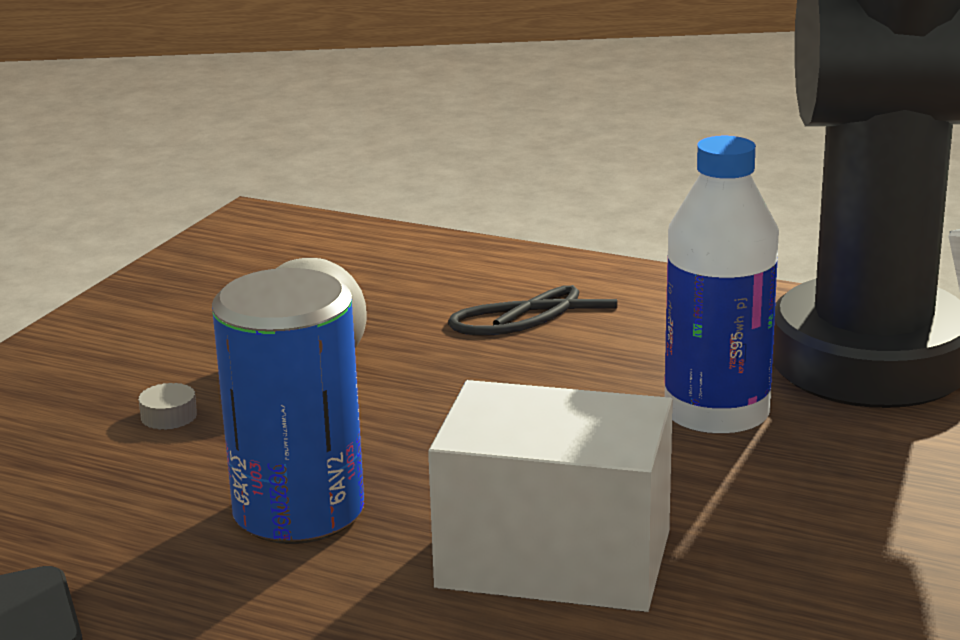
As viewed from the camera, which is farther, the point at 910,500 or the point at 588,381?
the point at 588,381

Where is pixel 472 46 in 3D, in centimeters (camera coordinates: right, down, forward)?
(-1.8, -64.8, 406.0)

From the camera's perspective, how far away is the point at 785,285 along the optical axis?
3.623ft

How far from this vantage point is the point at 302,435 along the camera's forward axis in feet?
2.655

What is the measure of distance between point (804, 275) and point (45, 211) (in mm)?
1376

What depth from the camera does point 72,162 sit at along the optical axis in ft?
11.095

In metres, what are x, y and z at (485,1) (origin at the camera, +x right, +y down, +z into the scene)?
(0.013, -0.751, 4.039)

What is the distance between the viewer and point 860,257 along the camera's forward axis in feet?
3.079

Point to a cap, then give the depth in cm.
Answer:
[167,406], 94.5 cm

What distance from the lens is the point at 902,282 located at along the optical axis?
0.941 meters

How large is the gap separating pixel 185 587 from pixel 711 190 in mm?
333

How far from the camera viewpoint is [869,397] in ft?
3.098

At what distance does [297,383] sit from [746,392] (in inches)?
10.21

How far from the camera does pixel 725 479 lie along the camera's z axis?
0.884m

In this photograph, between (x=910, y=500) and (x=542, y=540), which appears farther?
(x=910, y=500)

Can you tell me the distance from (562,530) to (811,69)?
29.7 cm

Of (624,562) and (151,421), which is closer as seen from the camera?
(624,562)

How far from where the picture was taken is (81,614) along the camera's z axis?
788 millimetres
